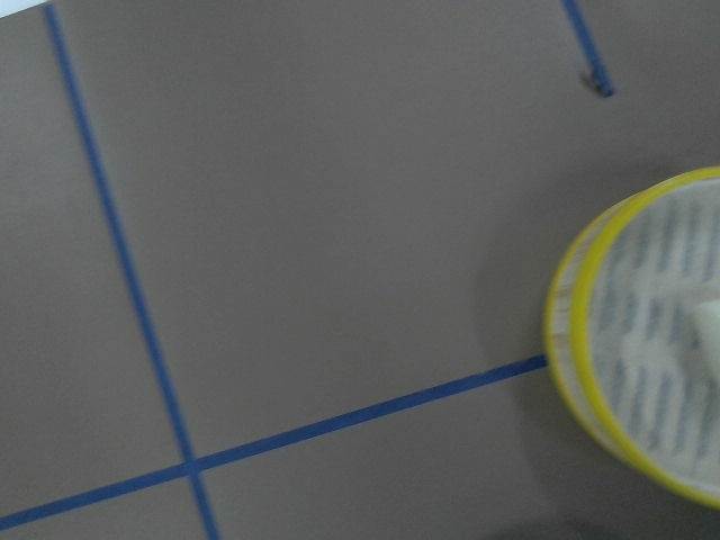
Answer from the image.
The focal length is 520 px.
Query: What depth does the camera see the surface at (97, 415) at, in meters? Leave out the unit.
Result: 0.417
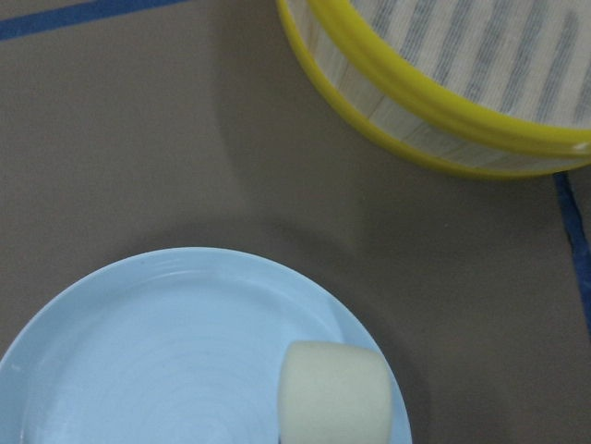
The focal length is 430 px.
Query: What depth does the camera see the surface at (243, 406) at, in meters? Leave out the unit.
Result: 0.192
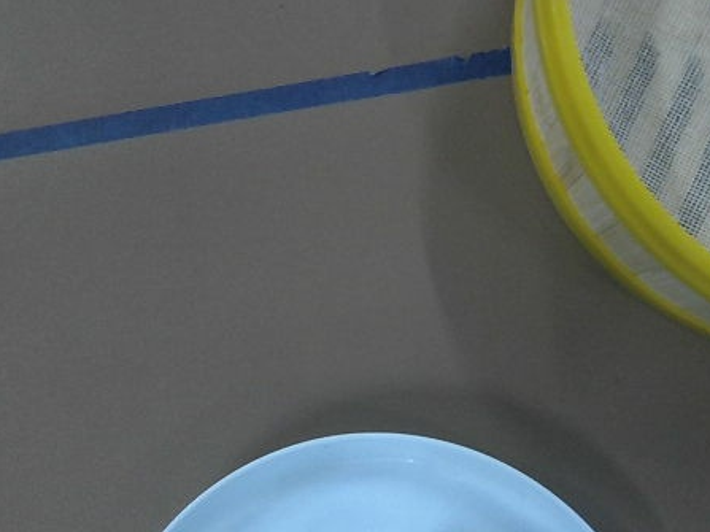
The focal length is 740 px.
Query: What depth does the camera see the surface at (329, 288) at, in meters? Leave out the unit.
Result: 0.260
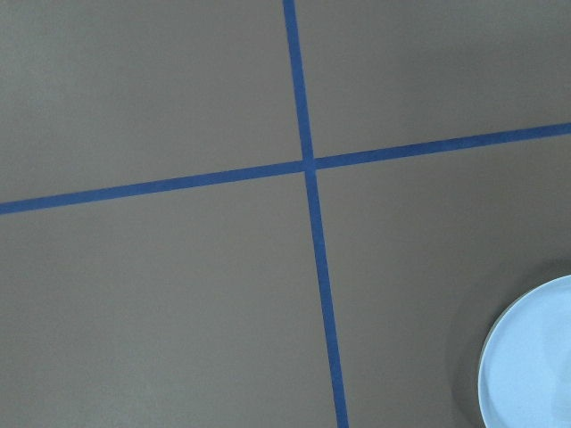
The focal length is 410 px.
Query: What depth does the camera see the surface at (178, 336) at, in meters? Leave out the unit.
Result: 0.375
